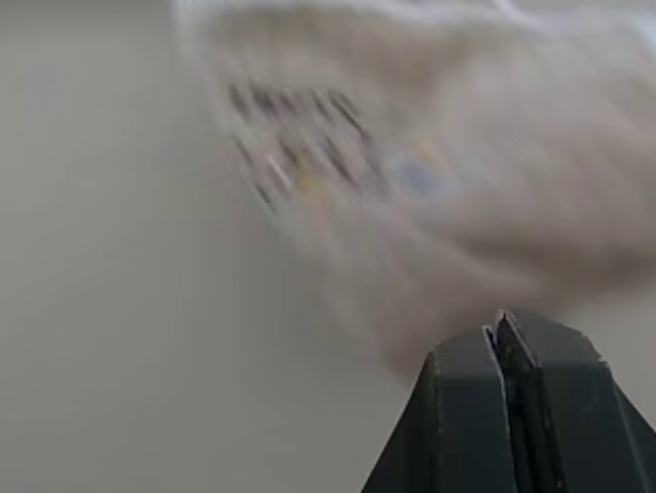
| the spot at pixel (473, 418) camera range | 0.07m |
| the spot at pixel (563, 331) camera range | 0.08m |
| the spot at pixel (452, 418) camera range | 0.07m |
| the spot at pixel (517, 364) camera range | 0.08m |
| dist the spot at pixel (563, 331) to the spot at pixel (452, 418) | 0.02m |
